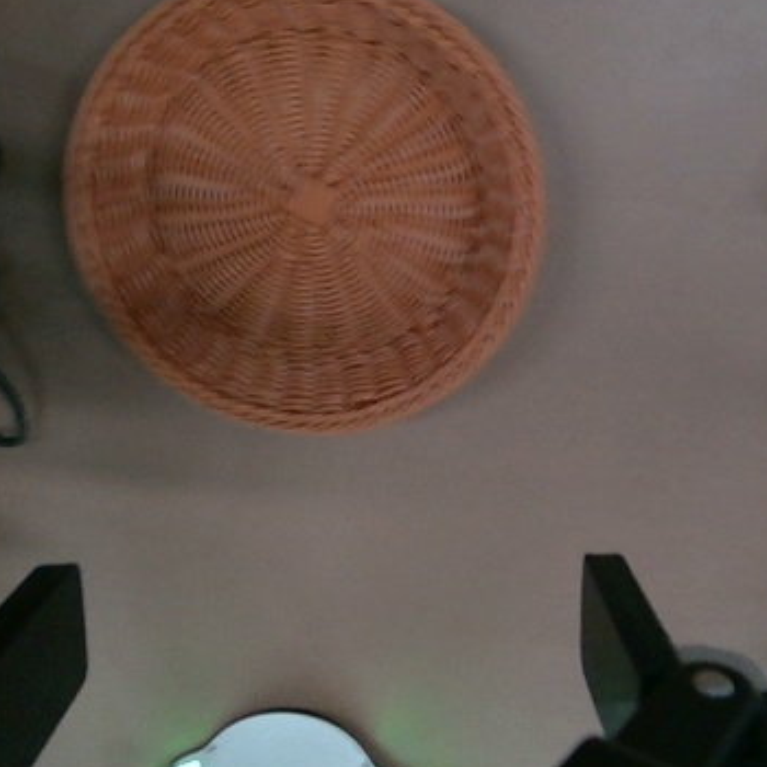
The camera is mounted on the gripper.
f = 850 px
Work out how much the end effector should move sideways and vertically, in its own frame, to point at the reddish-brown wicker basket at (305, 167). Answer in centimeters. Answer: Shift 8.2 centimeters left and 6.1 centimeters up.
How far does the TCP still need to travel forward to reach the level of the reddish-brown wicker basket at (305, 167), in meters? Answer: 0.416 meters or so.
